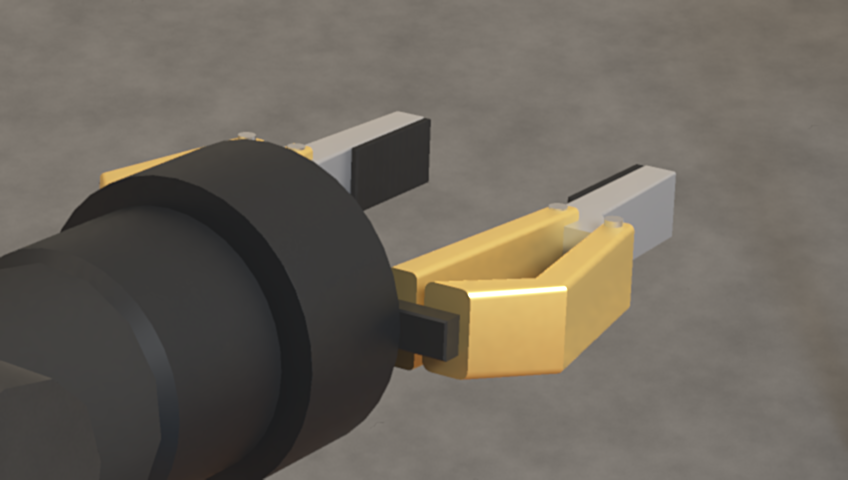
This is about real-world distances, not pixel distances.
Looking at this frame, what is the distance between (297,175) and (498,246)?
0.057 m

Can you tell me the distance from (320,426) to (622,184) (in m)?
0.127

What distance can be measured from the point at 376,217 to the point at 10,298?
5.957 feet

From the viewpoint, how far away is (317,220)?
0.694 meters

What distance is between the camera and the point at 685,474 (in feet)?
7.194

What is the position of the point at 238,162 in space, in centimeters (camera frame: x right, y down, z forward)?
(-4.0, -1.7, 70.1)

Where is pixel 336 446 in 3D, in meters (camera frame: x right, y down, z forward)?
(-0.060, 0.142, 2.212)

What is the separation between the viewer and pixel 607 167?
2.521 meters

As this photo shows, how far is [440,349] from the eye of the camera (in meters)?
0.704

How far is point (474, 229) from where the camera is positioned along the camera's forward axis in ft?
8.017

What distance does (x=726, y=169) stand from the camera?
8.275ft

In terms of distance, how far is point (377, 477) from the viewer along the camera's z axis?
2184 millimetres

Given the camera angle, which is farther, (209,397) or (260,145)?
(260,145)

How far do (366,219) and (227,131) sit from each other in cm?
185.9

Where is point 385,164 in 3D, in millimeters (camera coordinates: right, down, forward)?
(-10, -19, 818)

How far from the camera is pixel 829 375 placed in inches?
90.26

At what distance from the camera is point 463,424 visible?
2236 millimetres

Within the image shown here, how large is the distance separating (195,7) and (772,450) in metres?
0.749

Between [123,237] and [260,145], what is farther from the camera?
[260,145]
